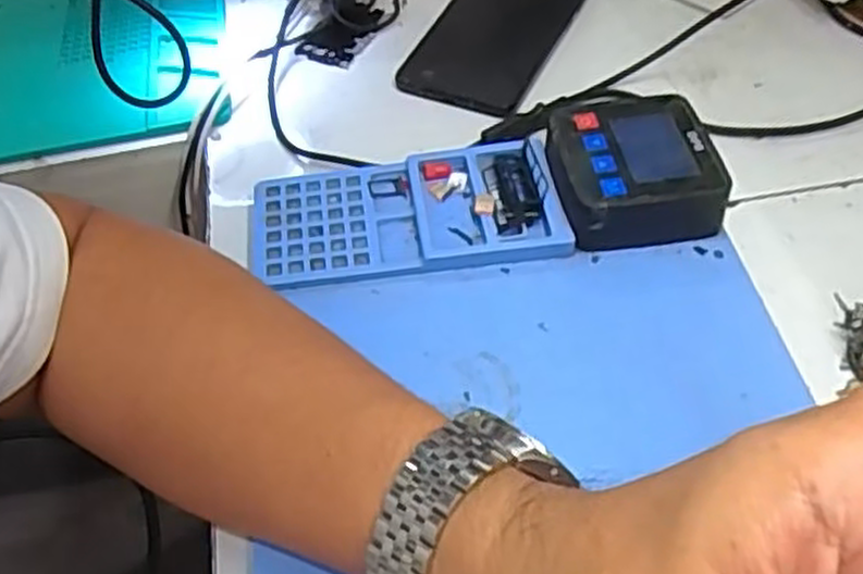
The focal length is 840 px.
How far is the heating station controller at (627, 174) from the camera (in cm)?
39.9
